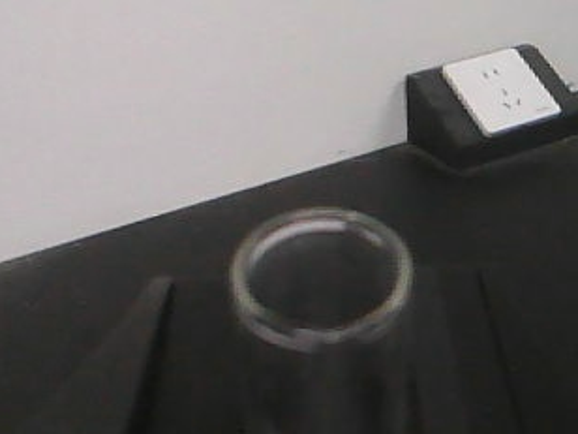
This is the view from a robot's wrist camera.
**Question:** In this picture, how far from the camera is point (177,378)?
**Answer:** 10.0 centimeters, roughly.

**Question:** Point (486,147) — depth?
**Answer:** It's roughly 82.1 centimeters from the lens.

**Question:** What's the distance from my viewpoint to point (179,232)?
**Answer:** The depth is 77.5 centimeters.

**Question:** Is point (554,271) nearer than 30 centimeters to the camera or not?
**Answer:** No.

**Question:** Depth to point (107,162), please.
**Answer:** I'd estimate 76.9 centimeters.

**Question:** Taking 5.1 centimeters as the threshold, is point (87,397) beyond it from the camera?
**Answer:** Yes.

